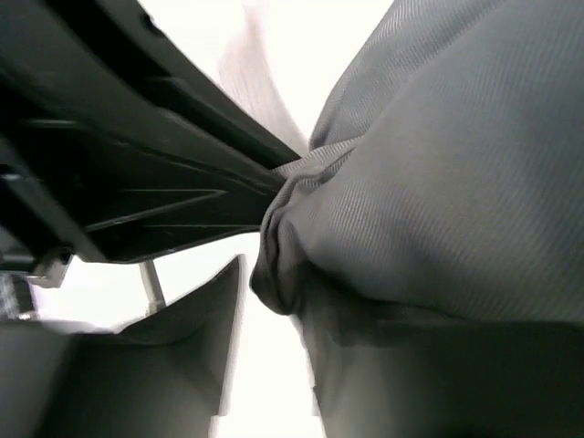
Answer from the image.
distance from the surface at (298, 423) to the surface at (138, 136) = 18 cm
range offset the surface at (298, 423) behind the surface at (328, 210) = 10 cm
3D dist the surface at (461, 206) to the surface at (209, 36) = 19 cm
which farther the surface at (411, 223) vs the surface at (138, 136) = the surface at (138, 136)
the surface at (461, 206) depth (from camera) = 8 cm
